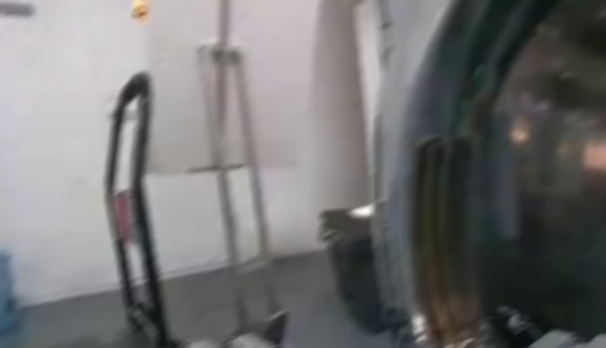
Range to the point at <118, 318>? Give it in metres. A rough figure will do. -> 2.4 meters
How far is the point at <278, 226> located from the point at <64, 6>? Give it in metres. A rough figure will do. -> 1.7 meters
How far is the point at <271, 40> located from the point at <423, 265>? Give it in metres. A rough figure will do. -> 1.3 meters
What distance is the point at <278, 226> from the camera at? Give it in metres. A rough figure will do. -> 3.1 meters
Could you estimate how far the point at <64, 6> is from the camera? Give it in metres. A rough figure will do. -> 2.9 meters
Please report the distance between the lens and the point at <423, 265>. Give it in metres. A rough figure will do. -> 0.4 meters
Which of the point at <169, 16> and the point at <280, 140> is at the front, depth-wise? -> The point at <169, 16>
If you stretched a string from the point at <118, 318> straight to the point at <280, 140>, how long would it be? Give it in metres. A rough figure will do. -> 1.3 meters
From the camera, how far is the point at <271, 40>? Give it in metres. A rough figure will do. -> 1.6 meters
